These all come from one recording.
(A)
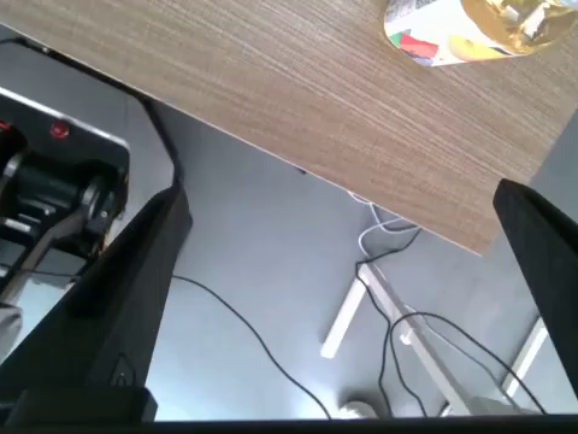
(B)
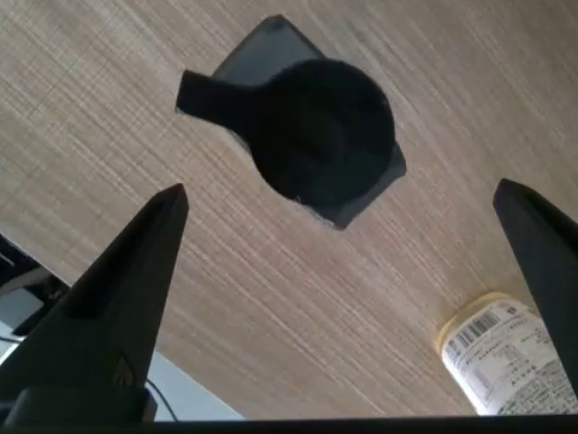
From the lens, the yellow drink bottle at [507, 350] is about 19.5 cm away.
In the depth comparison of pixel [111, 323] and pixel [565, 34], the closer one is pixel [111, 323].
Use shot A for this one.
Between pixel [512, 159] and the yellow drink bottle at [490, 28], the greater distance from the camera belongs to pixel [512, 159].
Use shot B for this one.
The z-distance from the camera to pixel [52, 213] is 21.7 cm.
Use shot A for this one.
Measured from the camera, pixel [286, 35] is 30.0 cm away.
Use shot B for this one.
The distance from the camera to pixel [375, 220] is 22.4 cm.
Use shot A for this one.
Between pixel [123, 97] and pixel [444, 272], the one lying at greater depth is pixel [444, 272].
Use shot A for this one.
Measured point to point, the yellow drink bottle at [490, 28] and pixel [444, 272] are 118.2 cm apart.
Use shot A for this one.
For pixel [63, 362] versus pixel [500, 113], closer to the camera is pixel [63, 362].
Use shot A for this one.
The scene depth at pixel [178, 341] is 120.4 cm.
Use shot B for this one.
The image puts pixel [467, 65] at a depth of 20.6 cm.
